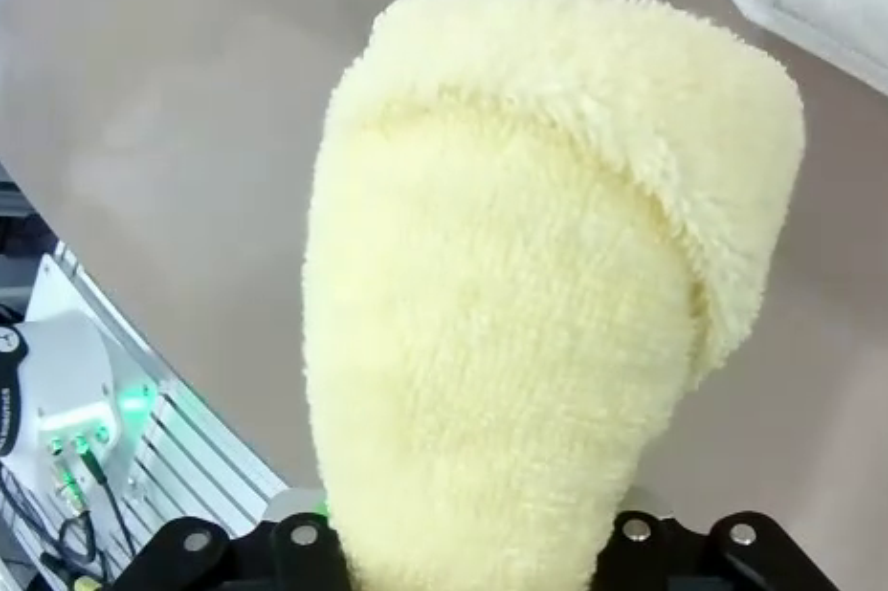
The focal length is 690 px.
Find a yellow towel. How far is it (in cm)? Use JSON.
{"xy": [554, 176], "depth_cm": 8.1}
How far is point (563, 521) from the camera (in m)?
0.089
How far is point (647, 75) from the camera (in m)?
0.080
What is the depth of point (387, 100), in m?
0.087
